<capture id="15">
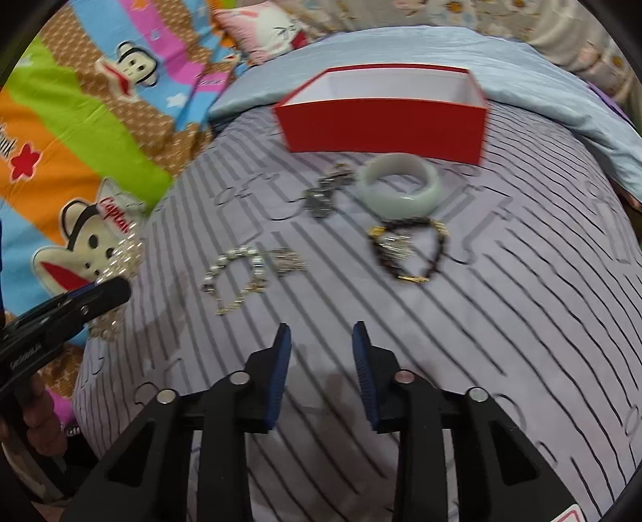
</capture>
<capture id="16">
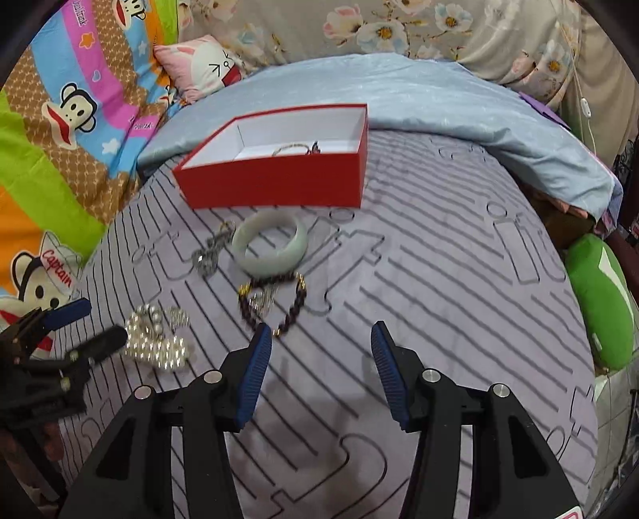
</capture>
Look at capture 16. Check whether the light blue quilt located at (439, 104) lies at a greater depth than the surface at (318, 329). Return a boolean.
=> True
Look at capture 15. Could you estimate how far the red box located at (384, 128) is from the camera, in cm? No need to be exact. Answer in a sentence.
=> The picture puts the red box located at (384, 128) at a depth of 21 cm.
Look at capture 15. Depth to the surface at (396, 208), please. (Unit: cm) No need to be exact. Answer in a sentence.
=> The surface at (396, 208) lies at roughly 18 cm from the camera.
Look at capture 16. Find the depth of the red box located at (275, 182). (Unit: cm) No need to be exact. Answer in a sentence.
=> From where the picture was taken, the red box located at (275, 182) is about 24 cm away.
